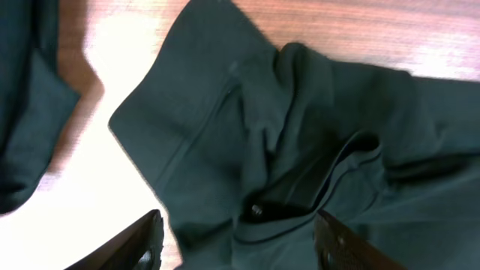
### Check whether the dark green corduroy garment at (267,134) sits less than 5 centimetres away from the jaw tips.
no

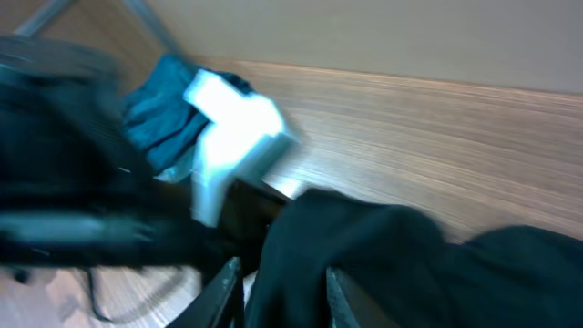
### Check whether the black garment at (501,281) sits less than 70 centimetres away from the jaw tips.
yes

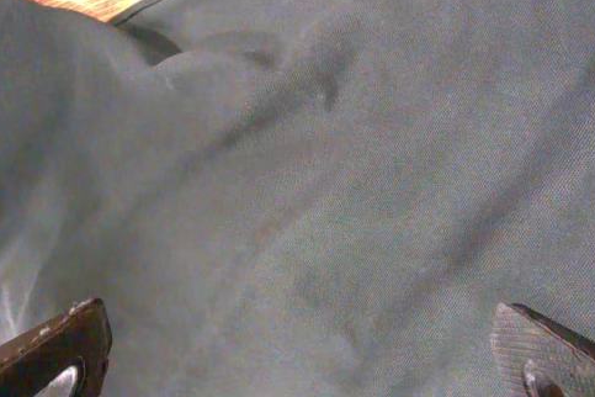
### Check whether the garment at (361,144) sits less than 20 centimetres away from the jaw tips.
yes

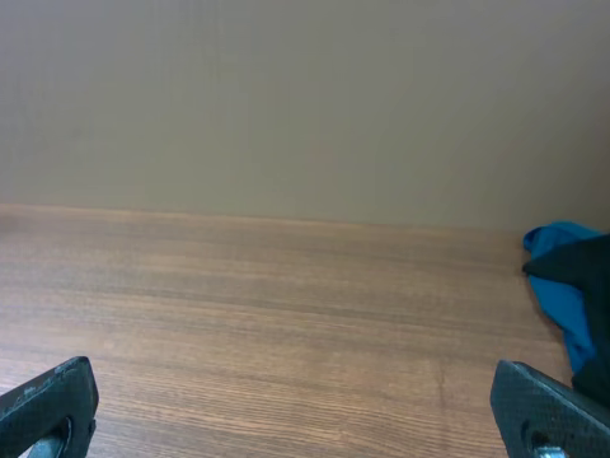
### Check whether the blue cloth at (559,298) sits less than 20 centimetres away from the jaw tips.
no

